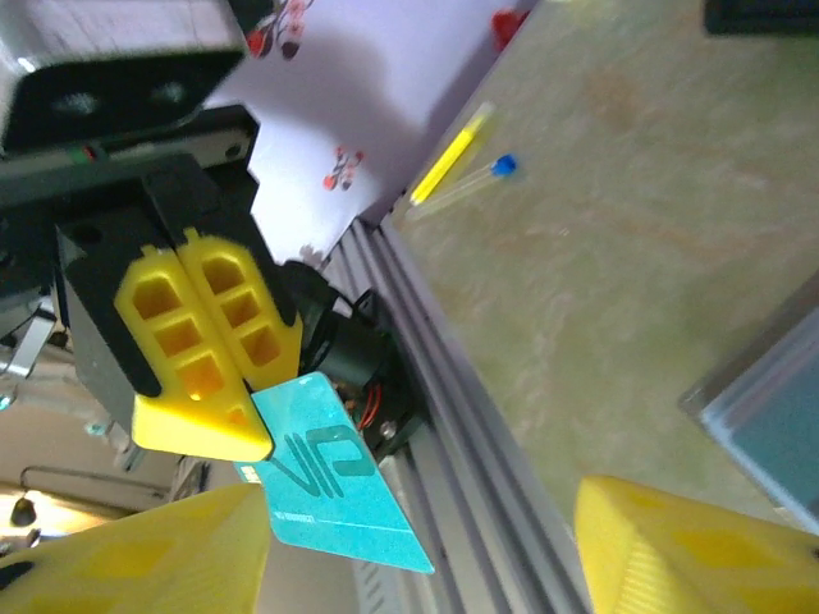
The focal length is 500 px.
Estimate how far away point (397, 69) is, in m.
0.65
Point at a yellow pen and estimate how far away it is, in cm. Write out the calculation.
Pixel: (465, 140)
Endpoints: (412, 204), (491, 105)
Size in the image = √((491 − 412)² + (204 − 105)²) = 127 px
Real size ≈ 13.5 cm
Distance from the camera = focal length × real size / size in the image = 500 × 13.5 / 127 = 53.1 cm
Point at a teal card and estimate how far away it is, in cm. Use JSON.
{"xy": [330, 502], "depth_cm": 13.2}
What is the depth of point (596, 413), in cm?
26.9
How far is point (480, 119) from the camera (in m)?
0.53
